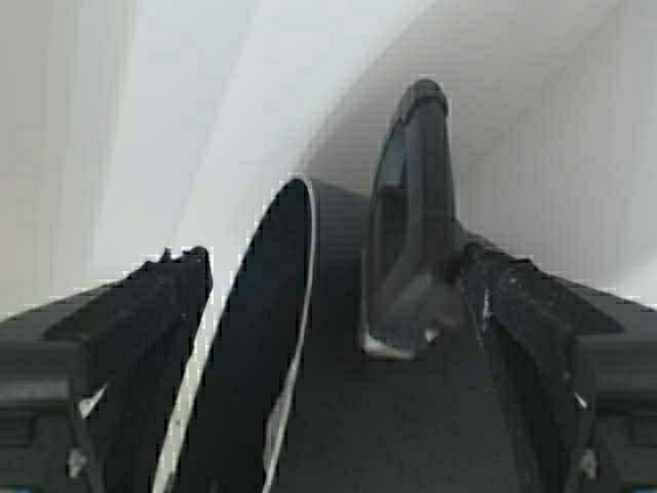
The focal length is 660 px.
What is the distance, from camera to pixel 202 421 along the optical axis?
376 millimetres

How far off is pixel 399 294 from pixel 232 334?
227mm

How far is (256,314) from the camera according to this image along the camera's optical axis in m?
0.382

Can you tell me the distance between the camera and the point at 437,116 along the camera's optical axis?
0.192 meters

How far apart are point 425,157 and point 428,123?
0.014m

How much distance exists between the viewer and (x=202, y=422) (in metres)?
0.376

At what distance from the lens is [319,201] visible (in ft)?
0.851

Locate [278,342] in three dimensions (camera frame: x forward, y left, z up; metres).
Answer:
(0.389, 0.043, -0.066)

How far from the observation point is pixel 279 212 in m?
0.352

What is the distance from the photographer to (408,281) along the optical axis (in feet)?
0.544

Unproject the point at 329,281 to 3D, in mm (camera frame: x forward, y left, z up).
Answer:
(229, 8, -18)

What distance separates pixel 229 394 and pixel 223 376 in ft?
0.038

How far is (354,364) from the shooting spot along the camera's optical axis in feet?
0.717

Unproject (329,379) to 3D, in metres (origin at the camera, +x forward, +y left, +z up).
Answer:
(0.214, 0.007, -0.048)

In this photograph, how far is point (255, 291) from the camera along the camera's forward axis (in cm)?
37.8

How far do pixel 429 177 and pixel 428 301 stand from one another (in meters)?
0.033

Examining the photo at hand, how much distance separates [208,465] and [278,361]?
7.0 centimetres
